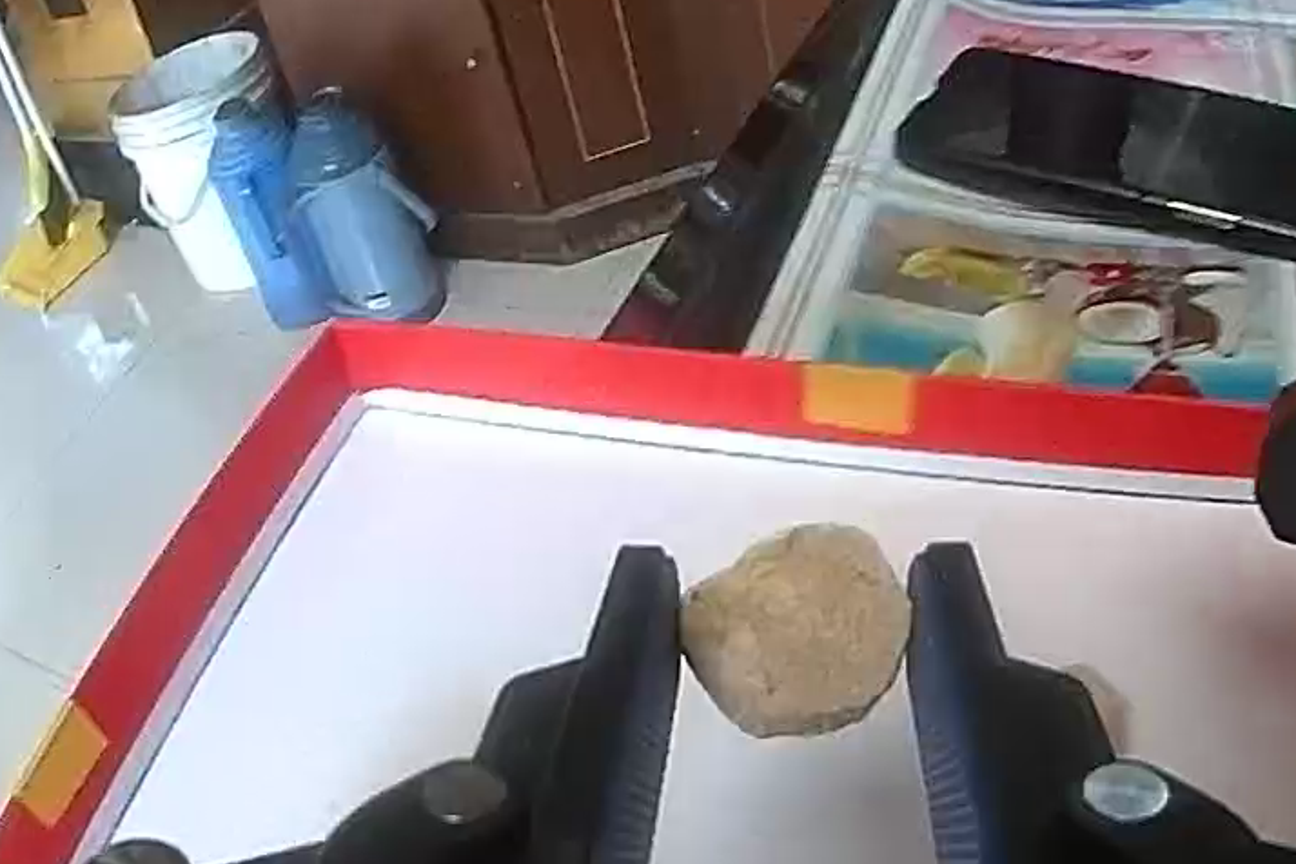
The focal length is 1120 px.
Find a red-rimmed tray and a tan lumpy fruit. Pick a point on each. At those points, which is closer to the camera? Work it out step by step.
Red-rimmed tray: pixel (516, 376), depth ≈ 27.0 cm
Tan lumpy fruit: pixel (797, 652), depth ≈ 11.6 cm
Depths: 11.6 < 27.0
Closer to the camera: tan lumpy fruit
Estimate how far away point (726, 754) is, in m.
0.20
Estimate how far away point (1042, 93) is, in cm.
37.8
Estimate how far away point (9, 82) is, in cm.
179.3
